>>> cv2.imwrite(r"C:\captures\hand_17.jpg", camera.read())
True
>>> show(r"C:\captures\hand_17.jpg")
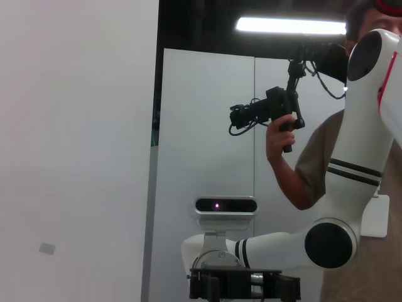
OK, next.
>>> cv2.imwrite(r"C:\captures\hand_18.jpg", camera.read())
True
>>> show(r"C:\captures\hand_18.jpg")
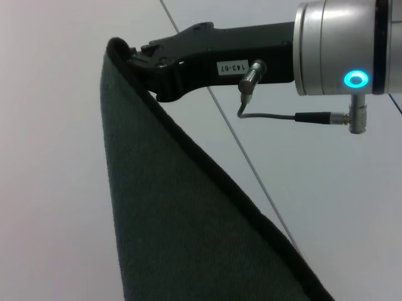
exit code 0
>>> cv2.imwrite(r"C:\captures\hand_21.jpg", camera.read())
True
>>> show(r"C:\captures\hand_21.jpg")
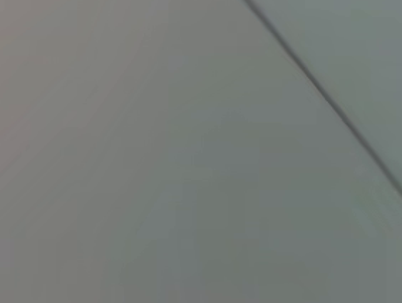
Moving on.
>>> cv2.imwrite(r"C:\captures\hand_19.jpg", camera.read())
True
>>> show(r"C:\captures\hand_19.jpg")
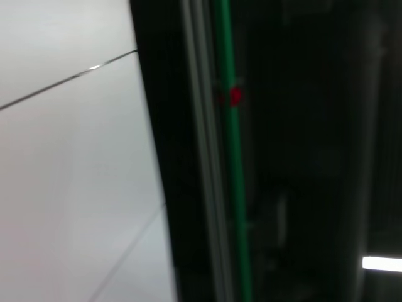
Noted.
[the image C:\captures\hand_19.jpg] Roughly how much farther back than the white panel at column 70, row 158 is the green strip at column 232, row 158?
Depth difference is 1.61 m.

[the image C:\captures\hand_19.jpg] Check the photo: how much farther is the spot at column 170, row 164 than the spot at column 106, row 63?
1.72 m farther.

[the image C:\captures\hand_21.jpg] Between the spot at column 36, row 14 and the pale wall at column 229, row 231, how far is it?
I'd say 0.16 m.

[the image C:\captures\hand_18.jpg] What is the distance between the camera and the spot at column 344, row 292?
It's about 0.58 m away.

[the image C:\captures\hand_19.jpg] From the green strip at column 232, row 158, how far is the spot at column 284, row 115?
Roughly 0.50 m.

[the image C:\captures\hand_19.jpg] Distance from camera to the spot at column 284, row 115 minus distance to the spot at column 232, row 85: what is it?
The gap is 0.35 m.

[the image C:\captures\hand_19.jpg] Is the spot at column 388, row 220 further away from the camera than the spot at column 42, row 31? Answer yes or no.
yes

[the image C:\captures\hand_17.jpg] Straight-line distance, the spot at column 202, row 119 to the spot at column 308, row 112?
About 0.42 m apart.

